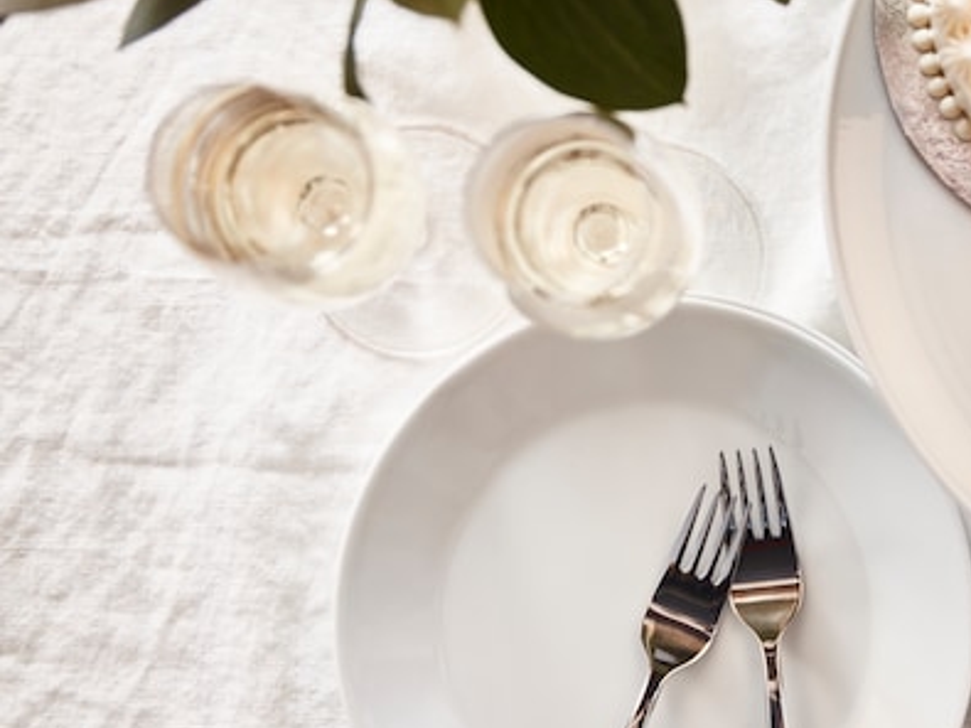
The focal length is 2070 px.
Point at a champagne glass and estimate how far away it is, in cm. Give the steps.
Location: (330, 212)
Endpoints: (163, 124), (510, 308)
Span in pixels = sqrt((510 - 163)**2 + (308 - 124)**2) = 393 px
True span ~ 11.1 cm
Distance from the camera = focal length * true span / span in pixels = 2070 * 11.1 / 393 = 58.5 cm
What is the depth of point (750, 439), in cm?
69.6
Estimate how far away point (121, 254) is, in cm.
73.7
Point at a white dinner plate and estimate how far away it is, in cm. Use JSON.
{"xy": [573, 581], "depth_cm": 69.9}
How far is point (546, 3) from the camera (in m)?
0.52
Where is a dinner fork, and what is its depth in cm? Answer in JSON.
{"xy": [770, 623], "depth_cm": 68.8}
